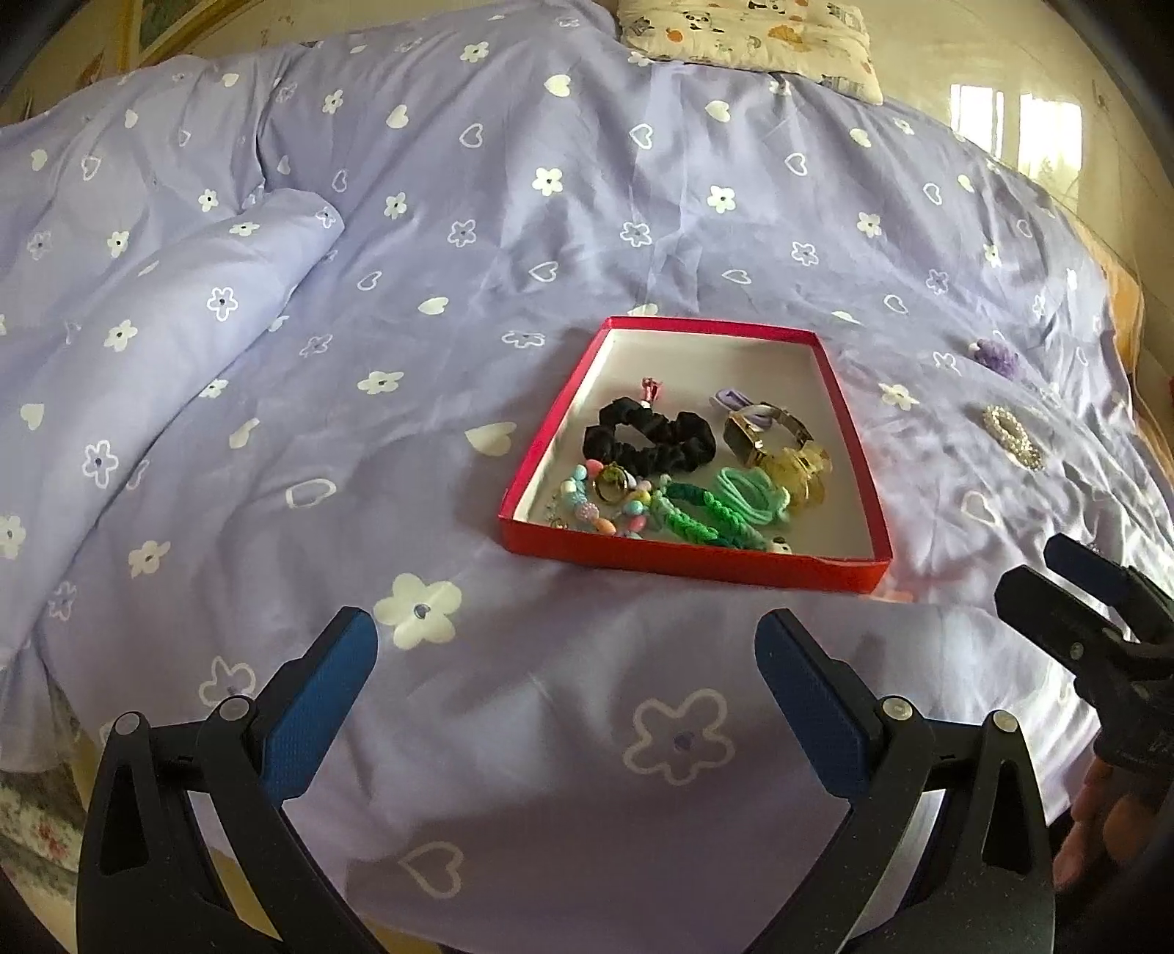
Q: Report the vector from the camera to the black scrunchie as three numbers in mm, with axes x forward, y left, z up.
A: (281, -77, 24)
